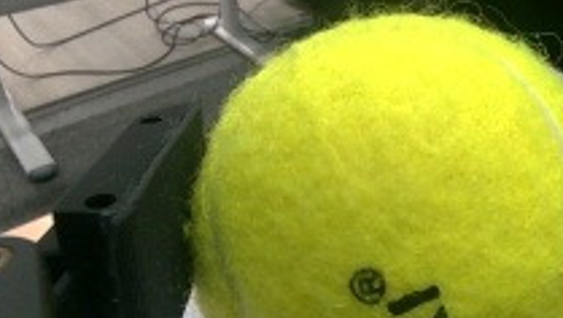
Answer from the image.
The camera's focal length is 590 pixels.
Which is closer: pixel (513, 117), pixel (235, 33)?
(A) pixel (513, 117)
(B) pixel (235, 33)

A

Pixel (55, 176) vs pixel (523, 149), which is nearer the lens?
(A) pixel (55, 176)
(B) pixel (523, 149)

B

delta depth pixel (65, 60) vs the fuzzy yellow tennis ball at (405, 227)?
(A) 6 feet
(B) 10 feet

A

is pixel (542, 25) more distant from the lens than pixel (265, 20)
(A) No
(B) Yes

A

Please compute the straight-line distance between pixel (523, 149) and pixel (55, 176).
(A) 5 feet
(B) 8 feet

A

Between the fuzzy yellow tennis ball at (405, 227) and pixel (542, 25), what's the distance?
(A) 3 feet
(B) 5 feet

B

